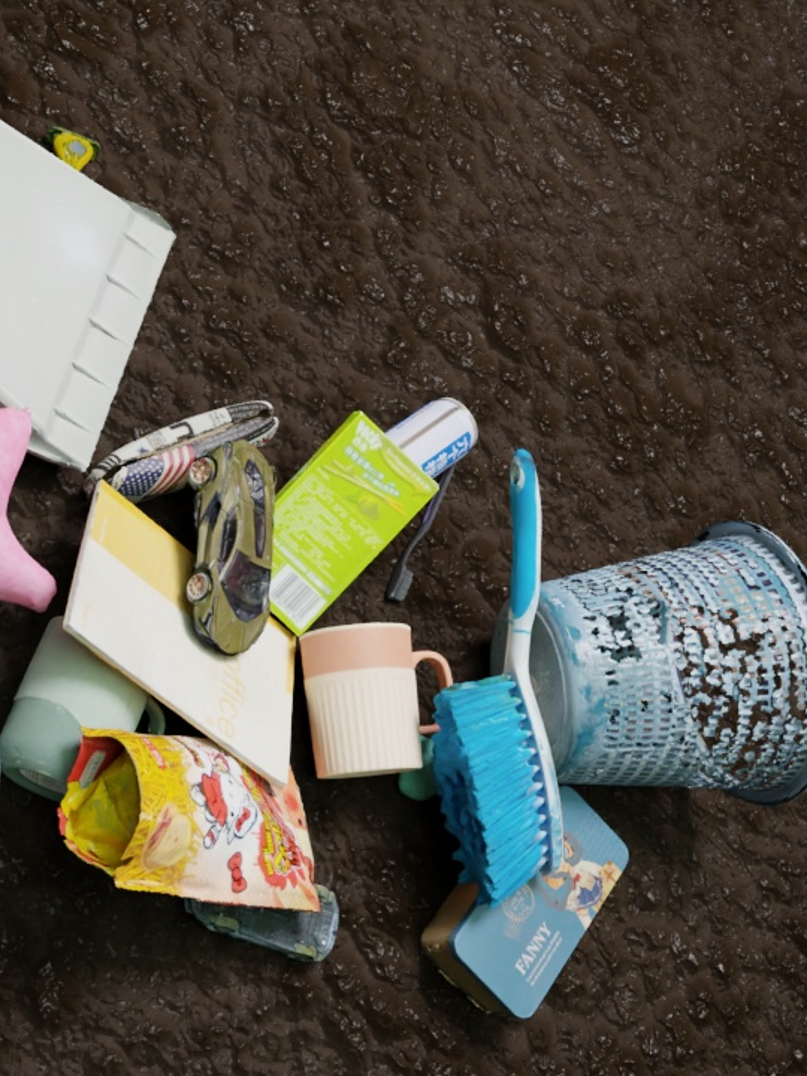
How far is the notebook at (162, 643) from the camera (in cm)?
95.0
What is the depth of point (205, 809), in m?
0.870
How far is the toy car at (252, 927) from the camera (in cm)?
96.7
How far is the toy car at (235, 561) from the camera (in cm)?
97.5
